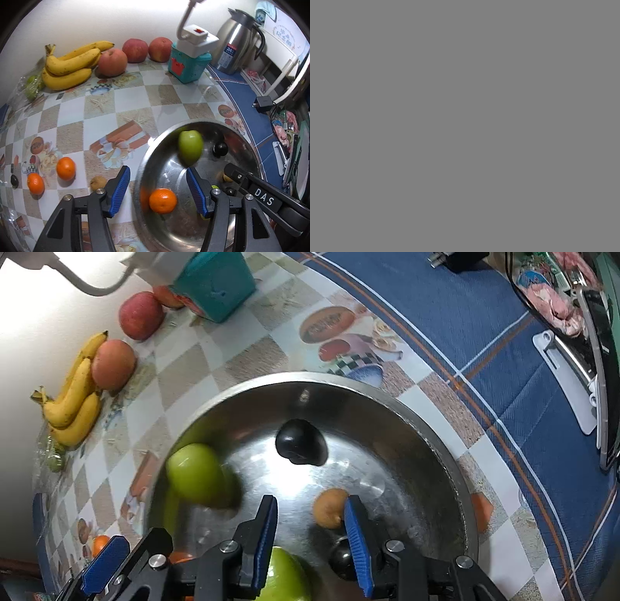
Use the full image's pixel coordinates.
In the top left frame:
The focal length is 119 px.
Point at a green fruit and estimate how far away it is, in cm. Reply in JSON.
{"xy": [190, 148], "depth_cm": 16.8}
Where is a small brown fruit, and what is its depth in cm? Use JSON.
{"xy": [98, 182], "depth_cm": 13.7}
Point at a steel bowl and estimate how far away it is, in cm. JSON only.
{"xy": [155, 149], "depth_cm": 15.8}
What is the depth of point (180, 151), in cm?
18.0
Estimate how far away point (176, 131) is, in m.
0.17
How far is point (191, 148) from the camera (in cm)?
16.7
